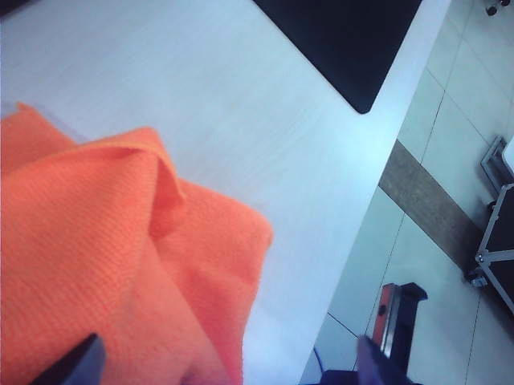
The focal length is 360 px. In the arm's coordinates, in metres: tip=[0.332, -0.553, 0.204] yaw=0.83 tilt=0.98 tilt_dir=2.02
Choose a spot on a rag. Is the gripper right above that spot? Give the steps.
Rag: pixel (105, 241)
Going straight down, the gripper lands at: (119, 336)
Offset right in the image ≈ -0.029 m
Offset up in the image ≈ 0.030 m
Image right, in the arm's axes = (cos(yaw), sin(yaw)) = (cos(0.83), sin(0.83)) = (0.675, 0.738)
Image up, in the arm's axes = (-sin(yaw), cos(yaw)) = (-0.738, 0.675)
Move = offset right × image right + offset up × image up = -0.029 × (0.675, 0.738) + 0.030 × (-0.738, 0.675) = (-0.042, -0.001) m
Target = tip + move = (0.332, -0.553) + (-0.042, -0.001) = (0.290, -0.554) m
Distance to move = √((-0.042)² + (-0.001)²) = 0.042 m
Lined up (within 0.02 m)? 0.042 ≥ 0.02, so no
